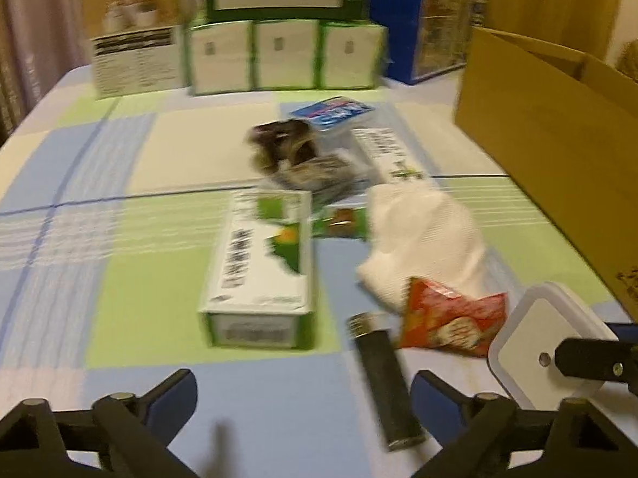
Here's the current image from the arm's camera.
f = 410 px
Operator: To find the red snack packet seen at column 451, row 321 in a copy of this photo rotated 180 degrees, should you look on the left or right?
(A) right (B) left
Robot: B
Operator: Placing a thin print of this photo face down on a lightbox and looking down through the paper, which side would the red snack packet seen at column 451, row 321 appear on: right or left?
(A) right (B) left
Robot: B
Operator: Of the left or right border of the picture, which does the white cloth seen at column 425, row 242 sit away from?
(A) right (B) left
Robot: B
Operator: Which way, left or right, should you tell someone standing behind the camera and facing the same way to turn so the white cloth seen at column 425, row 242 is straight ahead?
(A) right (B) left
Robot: A
